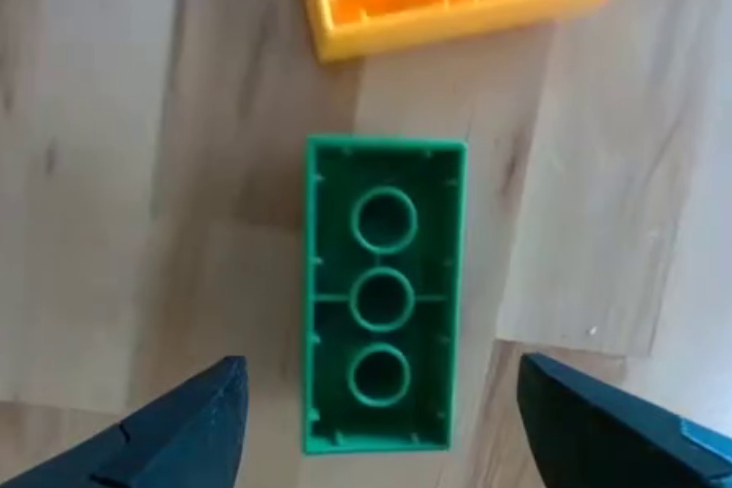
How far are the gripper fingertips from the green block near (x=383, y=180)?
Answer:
0.040 m
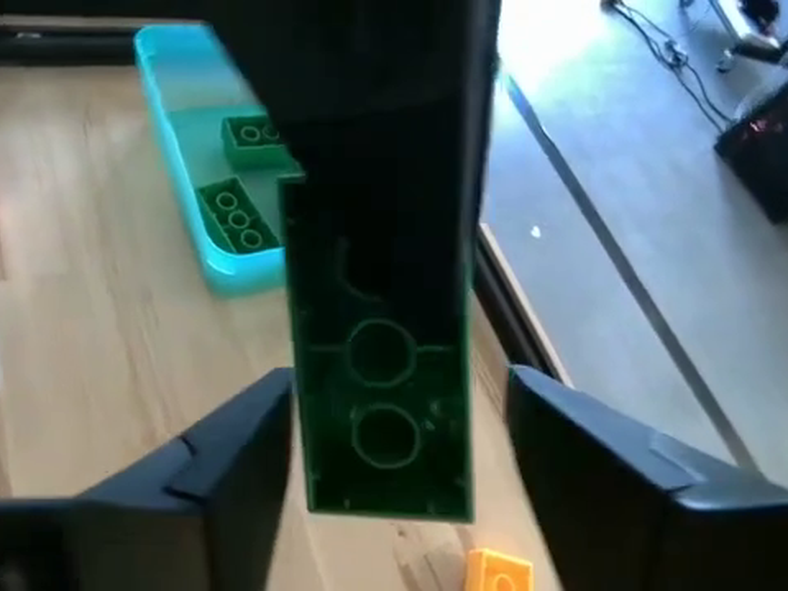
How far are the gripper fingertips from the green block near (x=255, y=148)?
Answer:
0.313 m
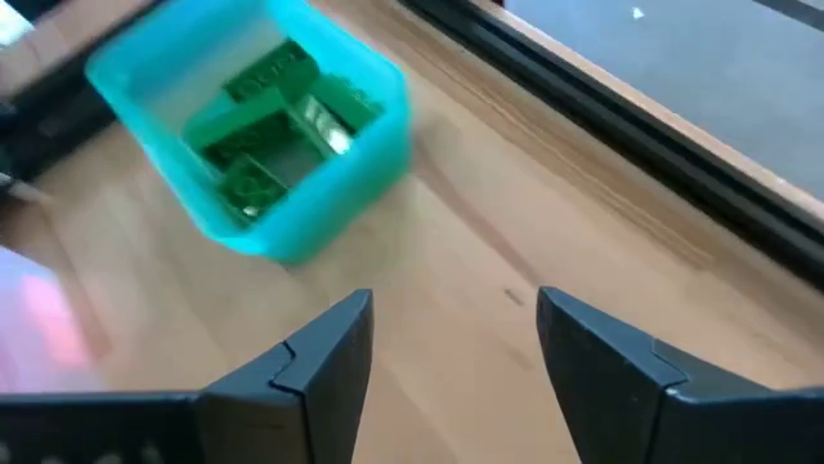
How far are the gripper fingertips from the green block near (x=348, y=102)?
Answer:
0.190 m
